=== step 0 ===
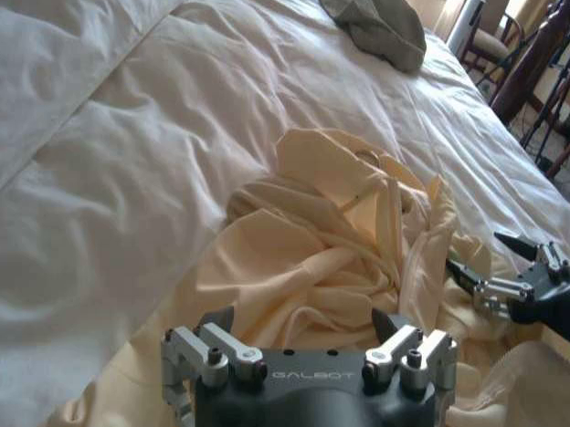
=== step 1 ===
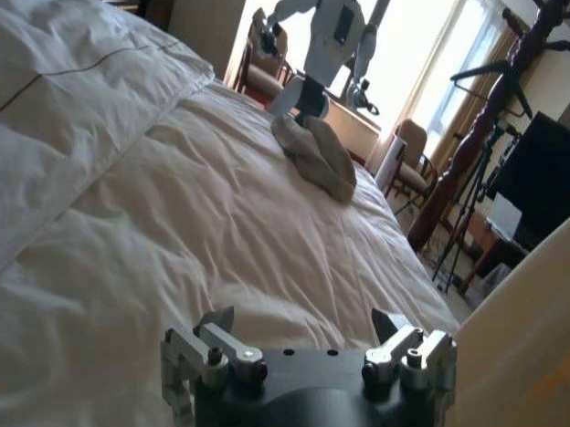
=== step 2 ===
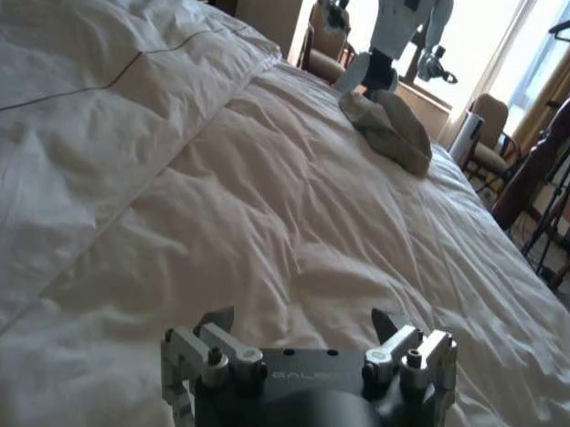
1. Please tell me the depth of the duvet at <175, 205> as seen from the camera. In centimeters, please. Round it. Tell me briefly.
That's 49 cm.
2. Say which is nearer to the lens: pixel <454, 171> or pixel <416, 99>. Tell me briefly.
Pixel <454, 171>, by the look of it.
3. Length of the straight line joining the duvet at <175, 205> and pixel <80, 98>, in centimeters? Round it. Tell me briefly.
~21 cm
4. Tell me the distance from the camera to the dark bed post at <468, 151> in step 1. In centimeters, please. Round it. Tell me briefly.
I'd say 141 cm.
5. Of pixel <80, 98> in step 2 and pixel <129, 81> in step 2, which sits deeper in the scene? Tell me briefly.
I think pixel <129, 81> in step 2.
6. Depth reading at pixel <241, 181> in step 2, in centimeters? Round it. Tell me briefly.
Depth: 61 cm.
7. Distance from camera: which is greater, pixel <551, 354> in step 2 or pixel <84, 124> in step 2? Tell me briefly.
Pixel <551, 354> in step 2 lies farther out.
